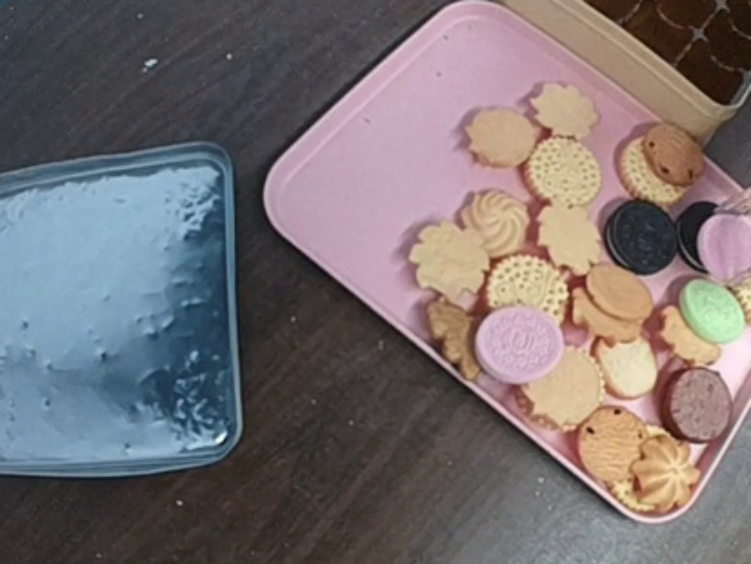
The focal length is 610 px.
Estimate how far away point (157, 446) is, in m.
0.309
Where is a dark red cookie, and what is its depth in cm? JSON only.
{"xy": [697, 399], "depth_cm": 31.5}
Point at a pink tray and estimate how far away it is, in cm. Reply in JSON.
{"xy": [382, 170], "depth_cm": 35.2}
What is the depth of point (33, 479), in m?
0.302
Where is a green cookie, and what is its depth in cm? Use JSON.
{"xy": [713, 312], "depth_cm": 32.8}
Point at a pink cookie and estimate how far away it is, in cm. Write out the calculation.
Location: (519, 344)
Endpoints: (479, 357), (560, 330)
Apparent span = √((560 - 479)² + (357 - 330)²) = 85 px
True span ≈ 4.5 cm
Depth = focal length · true span / apparent span = 610 · 4.5 / 85 = 32.3 cm
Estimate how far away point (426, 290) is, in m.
0.333
